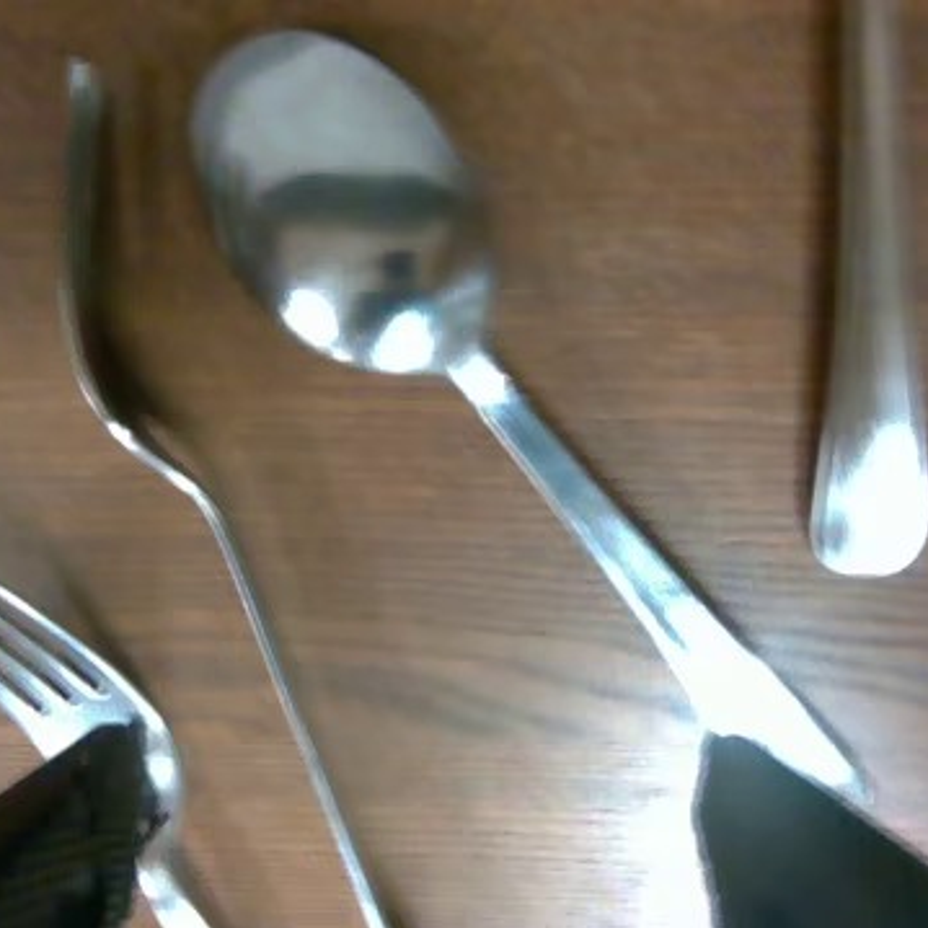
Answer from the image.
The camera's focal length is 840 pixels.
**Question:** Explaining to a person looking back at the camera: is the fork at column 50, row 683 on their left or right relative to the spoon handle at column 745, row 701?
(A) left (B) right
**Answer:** B

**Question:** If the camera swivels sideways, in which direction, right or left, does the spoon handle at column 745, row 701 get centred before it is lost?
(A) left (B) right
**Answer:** B

